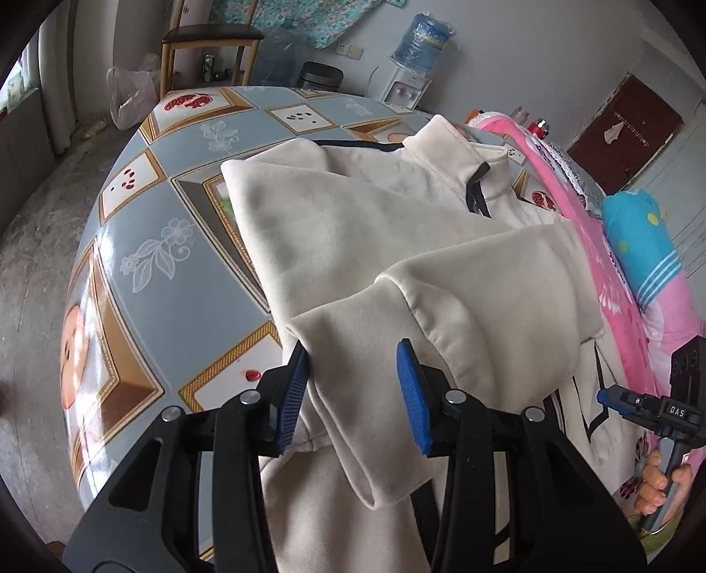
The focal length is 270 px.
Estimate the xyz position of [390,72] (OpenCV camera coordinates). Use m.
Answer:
(0.224, -1.324, 1.339)

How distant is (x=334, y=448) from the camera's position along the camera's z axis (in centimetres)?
11.6

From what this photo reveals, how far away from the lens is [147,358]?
106mm

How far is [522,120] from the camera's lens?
0.897 meters

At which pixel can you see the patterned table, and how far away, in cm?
(146, 246), 13.4 cm

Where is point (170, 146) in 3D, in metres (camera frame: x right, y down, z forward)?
(-0.166, -0.121, 0.180)

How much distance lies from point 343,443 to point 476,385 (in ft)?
0.284

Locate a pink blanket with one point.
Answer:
(600, 255)

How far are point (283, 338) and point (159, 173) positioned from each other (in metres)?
0.169

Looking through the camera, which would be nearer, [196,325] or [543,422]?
[543,422]

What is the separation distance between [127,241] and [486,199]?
365 mm

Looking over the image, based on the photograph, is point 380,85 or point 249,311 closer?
point 249,311

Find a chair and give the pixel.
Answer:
[207,39]

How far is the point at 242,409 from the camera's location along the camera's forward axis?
7.0cm

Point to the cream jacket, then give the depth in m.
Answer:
(362, 220), 0.193 m

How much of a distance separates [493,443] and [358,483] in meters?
0.071

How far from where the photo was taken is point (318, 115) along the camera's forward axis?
0.289 meters

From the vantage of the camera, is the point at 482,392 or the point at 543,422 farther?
the point at 482,392

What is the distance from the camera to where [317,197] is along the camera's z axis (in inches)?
7.28

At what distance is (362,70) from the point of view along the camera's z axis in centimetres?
142.2

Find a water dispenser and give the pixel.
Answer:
[410, 79]

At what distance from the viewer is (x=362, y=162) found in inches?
9.48
